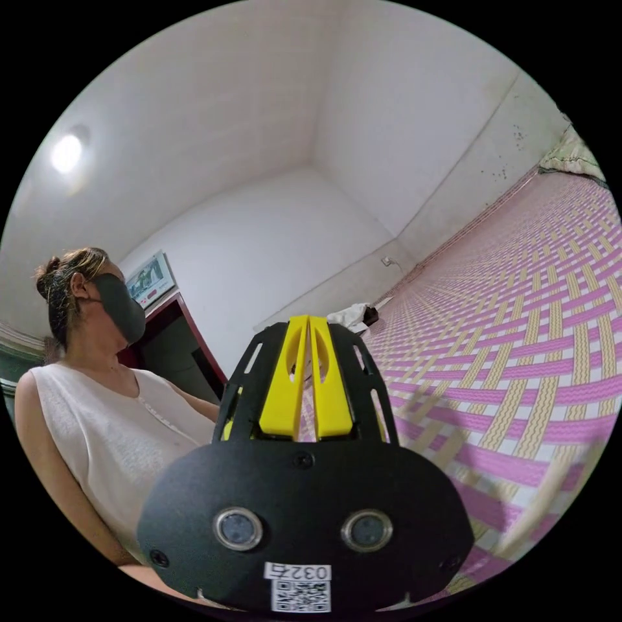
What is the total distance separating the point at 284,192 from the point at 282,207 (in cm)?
26.9

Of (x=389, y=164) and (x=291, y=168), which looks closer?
(x=389, y=164)

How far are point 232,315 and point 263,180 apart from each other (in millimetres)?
1809

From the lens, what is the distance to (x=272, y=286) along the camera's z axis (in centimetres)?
172.4

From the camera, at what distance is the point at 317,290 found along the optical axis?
1.744 metres

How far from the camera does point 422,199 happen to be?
1339 mm

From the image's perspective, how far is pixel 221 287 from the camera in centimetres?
167.3

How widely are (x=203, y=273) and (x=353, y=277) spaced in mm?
1548

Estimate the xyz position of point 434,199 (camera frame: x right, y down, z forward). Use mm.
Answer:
(1106, -1073, 1233)

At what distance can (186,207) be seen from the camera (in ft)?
5.726

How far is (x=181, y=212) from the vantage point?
68.97 inches

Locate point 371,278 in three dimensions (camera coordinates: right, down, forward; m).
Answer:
(0.617, -0.413, 1.815)

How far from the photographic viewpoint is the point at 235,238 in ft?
5.832

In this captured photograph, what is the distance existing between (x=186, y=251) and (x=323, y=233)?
1.550m

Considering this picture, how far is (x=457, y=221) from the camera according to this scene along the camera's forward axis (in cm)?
118.0

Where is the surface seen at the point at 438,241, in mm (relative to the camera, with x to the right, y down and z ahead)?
(1248, -764, 1468)

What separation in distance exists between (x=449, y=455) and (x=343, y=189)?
2.634 m

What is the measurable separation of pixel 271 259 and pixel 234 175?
1306mm

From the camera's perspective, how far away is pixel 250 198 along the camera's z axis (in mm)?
1888
